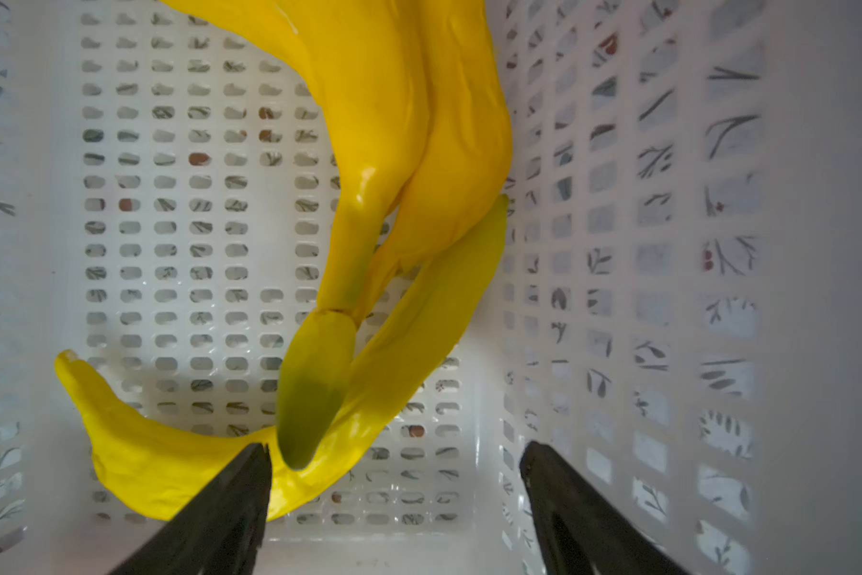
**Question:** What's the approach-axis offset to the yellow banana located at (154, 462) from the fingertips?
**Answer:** 1.9 centimeters

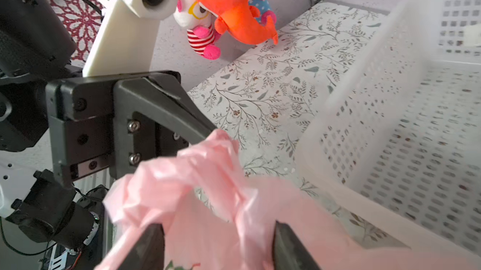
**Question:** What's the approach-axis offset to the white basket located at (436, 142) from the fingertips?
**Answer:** 19.9 centimeters

